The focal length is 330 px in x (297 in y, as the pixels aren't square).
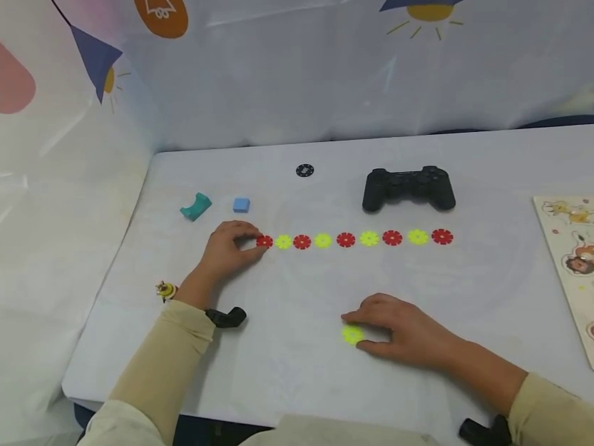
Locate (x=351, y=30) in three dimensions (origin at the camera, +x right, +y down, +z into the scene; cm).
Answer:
(8.9, -35.4, 54.4)

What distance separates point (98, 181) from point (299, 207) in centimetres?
39.2

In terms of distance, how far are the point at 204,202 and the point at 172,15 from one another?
373 mm

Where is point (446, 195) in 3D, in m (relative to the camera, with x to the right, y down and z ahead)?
(0.259, -0.053, 0.611)

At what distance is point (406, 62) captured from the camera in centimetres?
59.4

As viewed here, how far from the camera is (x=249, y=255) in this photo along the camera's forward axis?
58.1 centimetres

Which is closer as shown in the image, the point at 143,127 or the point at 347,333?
the point at 347,333

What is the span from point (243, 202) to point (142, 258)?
24.5 cm

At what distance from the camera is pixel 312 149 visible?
75.4 cm

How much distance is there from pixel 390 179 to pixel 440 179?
0.083 meters

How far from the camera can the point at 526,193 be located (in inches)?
24.51

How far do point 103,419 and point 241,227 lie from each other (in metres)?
0.368

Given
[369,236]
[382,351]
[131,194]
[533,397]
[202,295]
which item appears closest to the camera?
[533,397]

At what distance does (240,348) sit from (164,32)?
0.609 metres

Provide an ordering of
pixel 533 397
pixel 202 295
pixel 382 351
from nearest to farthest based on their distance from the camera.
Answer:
pixel 533 397
pixel 382 351
pixel 202 295

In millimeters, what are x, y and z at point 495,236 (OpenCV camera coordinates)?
(321, 25, 582)

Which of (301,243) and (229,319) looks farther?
(301,243)

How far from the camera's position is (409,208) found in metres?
0.635

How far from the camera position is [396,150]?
73.3cm

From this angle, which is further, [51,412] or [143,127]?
[143,127]

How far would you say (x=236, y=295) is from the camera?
0.572 meters

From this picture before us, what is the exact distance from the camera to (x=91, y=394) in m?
0.508

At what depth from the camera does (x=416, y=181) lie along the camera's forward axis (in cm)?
61.1
